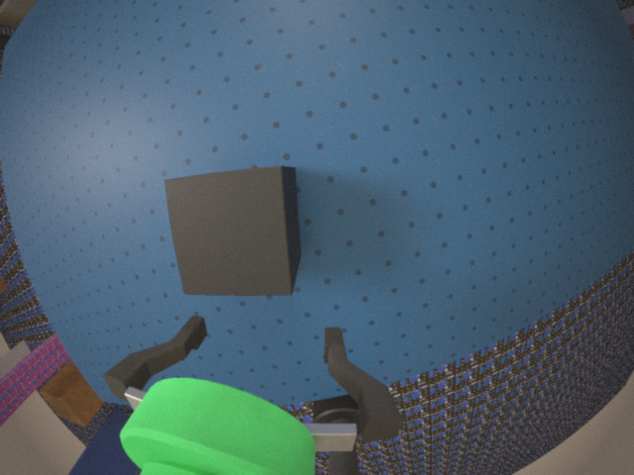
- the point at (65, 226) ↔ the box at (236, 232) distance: 35.5 cm
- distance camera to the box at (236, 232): 17.2 cm
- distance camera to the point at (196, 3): 19.6 cm
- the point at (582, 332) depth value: 109.2 cm
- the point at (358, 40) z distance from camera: 21.3 cm
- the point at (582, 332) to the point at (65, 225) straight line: 263.1 cm
